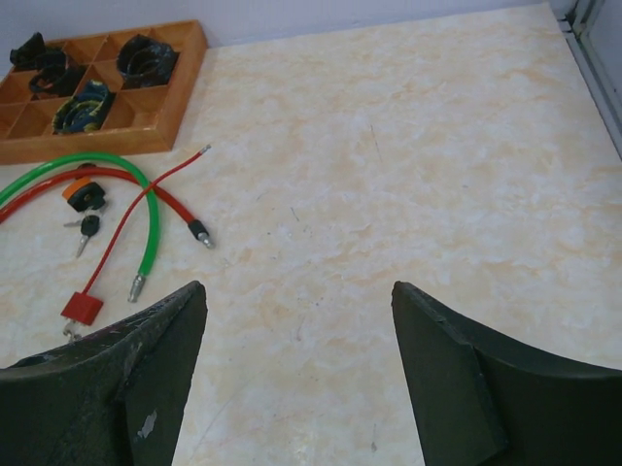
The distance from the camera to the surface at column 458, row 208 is 16.9 in.
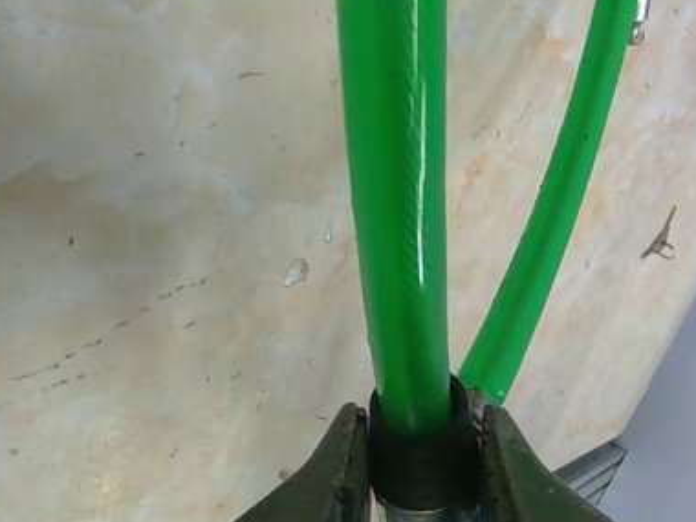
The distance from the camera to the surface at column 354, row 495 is 4.0 in.
